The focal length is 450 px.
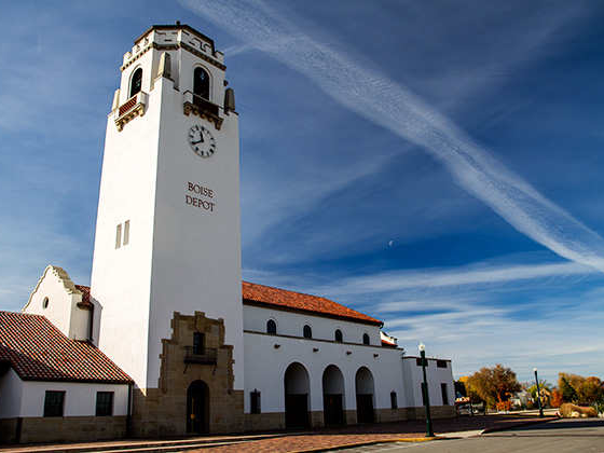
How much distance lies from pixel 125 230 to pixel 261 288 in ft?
43.4

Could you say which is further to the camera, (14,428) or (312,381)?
(312,381)

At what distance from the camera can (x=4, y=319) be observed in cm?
2477

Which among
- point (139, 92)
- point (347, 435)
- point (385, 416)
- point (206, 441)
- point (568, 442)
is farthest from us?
point (385, 416)

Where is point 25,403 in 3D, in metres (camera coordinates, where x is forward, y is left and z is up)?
(19.60, 12.00, -7.70)

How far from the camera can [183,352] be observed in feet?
81.2

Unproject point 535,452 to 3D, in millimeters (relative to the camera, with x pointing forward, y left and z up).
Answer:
(14750, -7558, -7317)

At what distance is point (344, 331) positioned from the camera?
4053 centimetres

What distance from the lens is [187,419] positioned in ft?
80.1

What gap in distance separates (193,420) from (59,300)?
1089 centimetres

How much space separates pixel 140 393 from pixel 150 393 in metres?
0.51

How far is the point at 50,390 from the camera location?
809 inches

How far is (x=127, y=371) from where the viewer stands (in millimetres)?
24042

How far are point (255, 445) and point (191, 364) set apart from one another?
7201mm

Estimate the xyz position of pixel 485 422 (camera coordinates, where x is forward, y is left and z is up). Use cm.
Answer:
(3470, -1401, -1492)

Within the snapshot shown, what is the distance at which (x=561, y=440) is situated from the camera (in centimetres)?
1851

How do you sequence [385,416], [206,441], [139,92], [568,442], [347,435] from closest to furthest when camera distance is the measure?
[568,442] → [206,441] → [347,435] → [139,92] → [385,416]

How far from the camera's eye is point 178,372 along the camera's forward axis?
79.6 ft

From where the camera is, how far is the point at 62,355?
2339 cm

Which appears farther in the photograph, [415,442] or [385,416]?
[385,416]

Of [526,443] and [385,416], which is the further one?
[385,416]

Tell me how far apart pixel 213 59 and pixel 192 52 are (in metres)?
1.70

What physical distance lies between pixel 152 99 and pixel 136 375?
54.1ft
